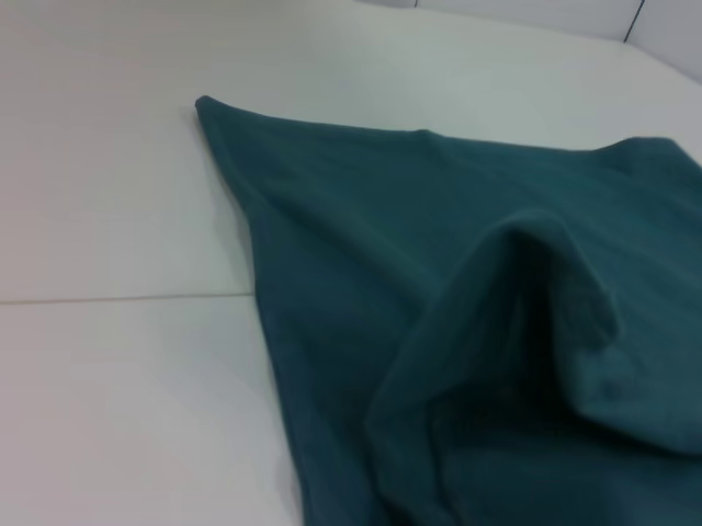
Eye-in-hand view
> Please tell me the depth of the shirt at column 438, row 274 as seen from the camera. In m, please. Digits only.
0.374
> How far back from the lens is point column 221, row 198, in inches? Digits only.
15.4
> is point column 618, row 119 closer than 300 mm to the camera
No.
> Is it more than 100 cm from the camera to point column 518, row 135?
No.
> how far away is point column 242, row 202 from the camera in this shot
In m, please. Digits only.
0.388
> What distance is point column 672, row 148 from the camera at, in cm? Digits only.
63.4
